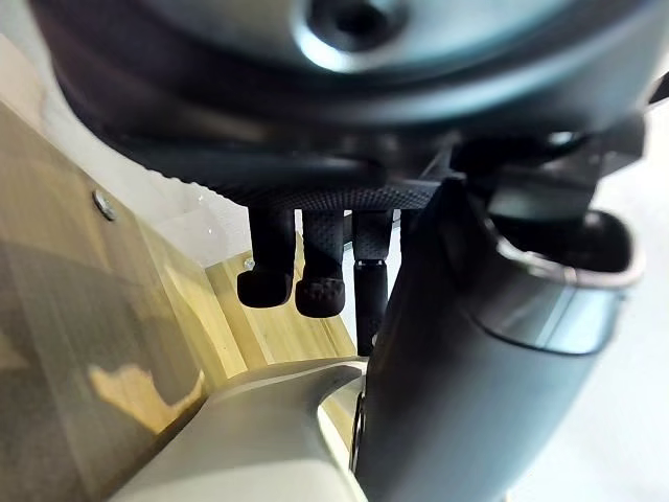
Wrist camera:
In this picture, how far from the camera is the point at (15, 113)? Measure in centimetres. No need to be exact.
roughly 9 centimetres
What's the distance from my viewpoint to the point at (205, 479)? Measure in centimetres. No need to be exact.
roughly 6 centimetres
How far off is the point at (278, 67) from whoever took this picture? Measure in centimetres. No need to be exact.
roughly 4 centimetres
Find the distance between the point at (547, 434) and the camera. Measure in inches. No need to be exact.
roughly 2 inches
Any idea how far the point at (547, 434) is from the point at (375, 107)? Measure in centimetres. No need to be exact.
roughly 6 centimetres
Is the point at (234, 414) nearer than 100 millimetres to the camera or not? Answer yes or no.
yes
